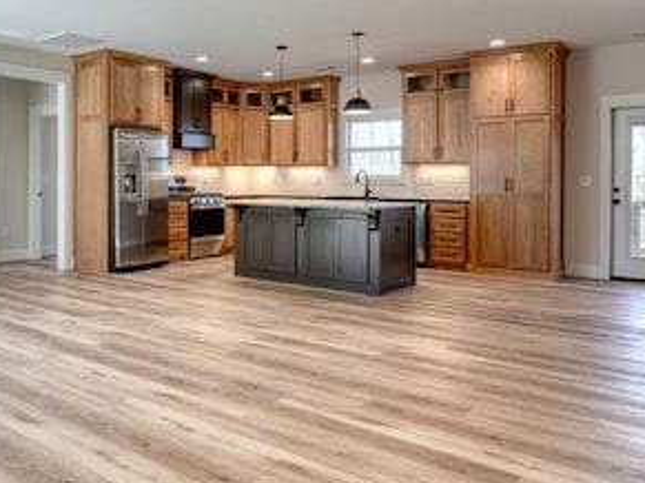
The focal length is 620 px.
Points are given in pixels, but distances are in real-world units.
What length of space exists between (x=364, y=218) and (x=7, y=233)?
5059 mm

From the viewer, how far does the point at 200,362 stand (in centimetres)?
397

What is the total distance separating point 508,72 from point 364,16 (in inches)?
102

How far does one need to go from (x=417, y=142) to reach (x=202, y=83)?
315 cm

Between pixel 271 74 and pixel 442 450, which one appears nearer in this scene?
pixel 442 450

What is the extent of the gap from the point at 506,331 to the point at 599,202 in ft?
11.8

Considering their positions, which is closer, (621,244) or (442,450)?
(442,450)

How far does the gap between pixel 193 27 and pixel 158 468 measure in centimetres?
476

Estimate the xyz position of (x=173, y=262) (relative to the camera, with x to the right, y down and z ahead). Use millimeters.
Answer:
(-2070, 288, 8402)

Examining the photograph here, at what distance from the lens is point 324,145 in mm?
9612

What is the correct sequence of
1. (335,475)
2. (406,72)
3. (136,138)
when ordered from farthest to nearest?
(406,72) → (136,138) → (335,475)

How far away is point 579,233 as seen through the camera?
8.29 meters

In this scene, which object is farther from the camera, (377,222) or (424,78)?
(424,78)

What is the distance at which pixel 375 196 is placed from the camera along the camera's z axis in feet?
31.2

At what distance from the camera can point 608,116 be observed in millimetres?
7983

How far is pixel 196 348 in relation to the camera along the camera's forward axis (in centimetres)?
426

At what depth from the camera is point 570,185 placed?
8270 mm

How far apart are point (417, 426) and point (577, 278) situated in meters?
5.62

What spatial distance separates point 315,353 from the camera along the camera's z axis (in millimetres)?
4310

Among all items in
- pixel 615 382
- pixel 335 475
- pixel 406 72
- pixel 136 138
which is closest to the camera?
pixel 335 475

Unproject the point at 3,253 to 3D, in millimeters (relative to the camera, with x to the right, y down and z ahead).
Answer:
(-4404, 193, 7927)

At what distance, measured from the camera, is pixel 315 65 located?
8.54m

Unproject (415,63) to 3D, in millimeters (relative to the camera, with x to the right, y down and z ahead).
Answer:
(1167, -2388, 8499)
